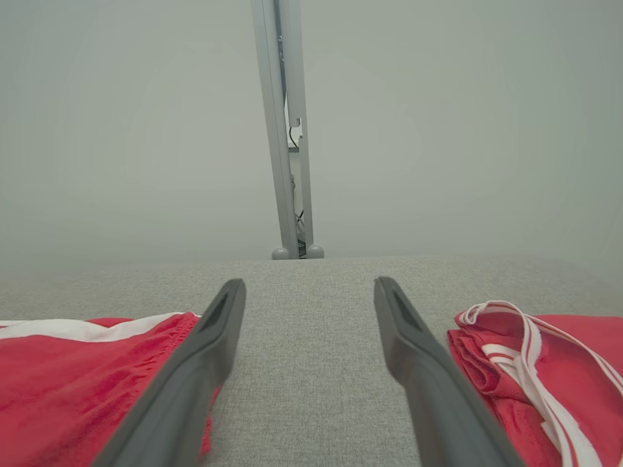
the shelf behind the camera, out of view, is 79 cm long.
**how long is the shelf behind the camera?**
the shelf behind the camera is 79 cm long.

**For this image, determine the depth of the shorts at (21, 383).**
19.4 centimetres

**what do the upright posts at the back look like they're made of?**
grey metal

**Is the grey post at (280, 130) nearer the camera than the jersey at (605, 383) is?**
no

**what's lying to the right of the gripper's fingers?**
a bunched-up red cloth item with white trim is to the right of the fingers.

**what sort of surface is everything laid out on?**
a flat, grey, fabric-like surface

